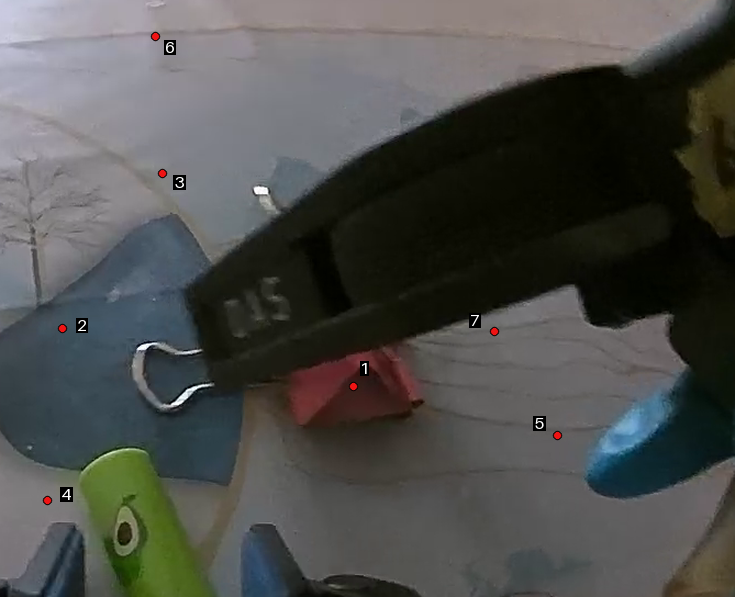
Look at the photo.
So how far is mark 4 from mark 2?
5.1 cm.

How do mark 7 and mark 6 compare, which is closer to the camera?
Mark 7.

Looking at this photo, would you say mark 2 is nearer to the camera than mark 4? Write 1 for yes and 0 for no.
0

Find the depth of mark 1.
18.6 cm.

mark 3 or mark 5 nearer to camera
Mark 5.

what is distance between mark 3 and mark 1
10.8 cm.

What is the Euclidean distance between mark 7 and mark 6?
18.1 cm.

